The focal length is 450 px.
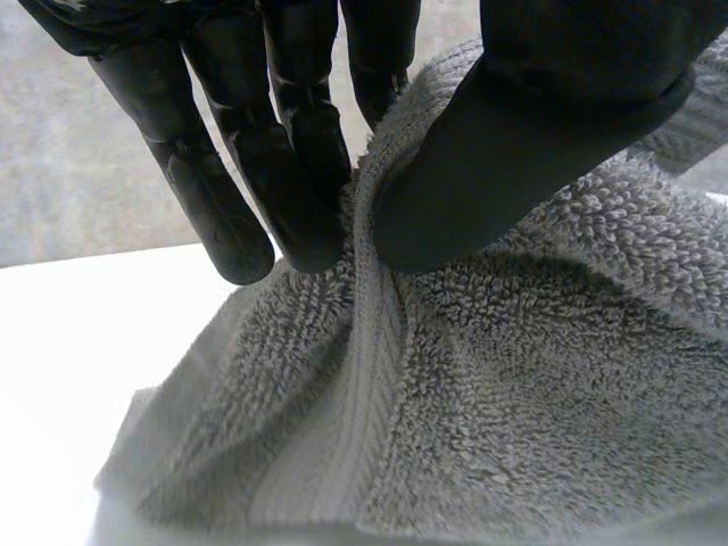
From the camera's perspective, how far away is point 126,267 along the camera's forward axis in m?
0.567

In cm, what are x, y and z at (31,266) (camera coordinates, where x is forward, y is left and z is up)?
(58.4, 44.1, 1.3)

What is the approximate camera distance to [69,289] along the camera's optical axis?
0.513 m

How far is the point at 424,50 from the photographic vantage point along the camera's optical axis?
2.171ft

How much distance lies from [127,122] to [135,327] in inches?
12.00

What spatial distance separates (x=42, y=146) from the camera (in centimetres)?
55.8

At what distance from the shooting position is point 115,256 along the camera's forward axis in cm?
61.0

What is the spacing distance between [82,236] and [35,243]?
0.057 meters

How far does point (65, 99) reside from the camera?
0.549 meters

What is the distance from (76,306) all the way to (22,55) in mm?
314

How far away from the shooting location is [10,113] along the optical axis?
1.764 ft

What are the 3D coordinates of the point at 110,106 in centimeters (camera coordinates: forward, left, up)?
(56.5, 32.5, 21.8)

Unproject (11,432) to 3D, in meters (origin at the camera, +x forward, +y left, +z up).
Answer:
(0.309, 0.246, -0.109)

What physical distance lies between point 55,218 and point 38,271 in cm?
7.3

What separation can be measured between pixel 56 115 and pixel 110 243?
172 millimetres

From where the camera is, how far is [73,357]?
15.09 inches

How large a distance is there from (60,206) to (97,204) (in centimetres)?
4.3

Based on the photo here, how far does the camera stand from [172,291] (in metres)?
0.499
